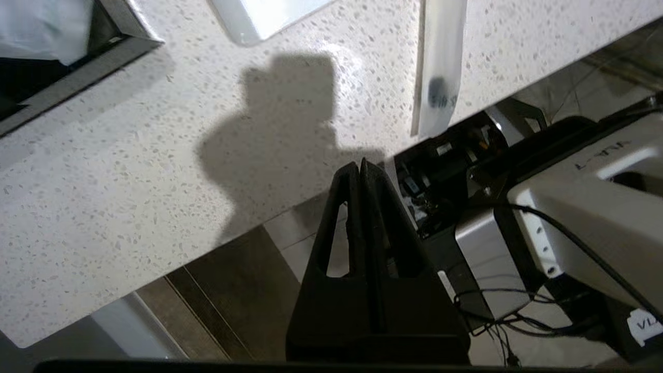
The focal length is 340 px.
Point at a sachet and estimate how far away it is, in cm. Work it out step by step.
Position in the image: (439, 68)
Opposite edges: (417, 68), (461, 71)
Size in pixels = √((461 - 417)² + (71 - 68)²) = 44 px
Physical size ≈ 3.6 cm
Depth = focal length × physical size / size in pixels = 340 × 3.6 / 44 = 27.8 cm
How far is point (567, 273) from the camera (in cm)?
41.1
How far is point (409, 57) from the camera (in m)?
0.268
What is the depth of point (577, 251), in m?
0.365
